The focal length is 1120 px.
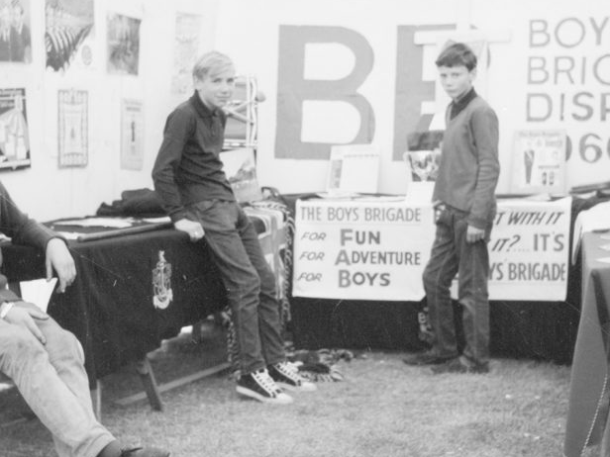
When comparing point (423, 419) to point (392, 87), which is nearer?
point (423, 419)

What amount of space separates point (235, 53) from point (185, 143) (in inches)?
67.9

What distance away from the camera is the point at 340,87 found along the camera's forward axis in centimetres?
667

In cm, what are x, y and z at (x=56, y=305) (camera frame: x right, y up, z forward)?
(-95, -29, 430)

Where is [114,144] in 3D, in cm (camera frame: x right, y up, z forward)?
(-96, 42, 565)

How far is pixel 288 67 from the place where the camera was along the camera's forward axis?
6.69 metres

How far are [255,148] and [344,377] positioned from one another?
154cm

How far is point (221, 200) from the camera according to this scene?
5.21 meters

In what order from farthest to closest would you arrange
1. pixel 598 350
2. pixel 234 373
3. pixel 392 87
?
pixel 392 87 → pixel 234 373 → pixel 598 350

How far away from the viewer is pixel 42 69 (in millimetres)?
5149

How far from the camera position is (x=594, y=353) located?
371 cm

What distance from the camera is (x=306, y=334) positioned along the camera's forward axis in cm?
614

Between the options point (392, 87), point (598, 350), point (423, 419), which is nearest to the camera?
point (598, 350)

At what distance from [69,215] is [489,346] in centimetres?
224

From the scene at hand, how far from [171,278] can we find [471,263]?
4.99ft

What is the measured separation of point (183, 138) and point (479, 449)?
74.5 inches

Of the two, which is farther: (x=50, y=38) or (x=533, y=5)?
(x=533, y=5)

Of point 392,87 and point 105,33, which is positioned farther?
point 392,87

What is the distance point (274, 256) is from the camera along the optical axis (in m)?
5.89

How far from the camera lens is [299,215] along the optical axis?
19.9 feet

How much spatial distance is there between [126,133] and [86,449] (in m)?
2.49

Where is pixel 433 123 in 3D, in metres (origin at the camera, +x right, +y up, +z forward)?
(0.72, 0.60, 6.31)

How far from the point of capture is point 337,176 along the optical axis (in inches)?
257
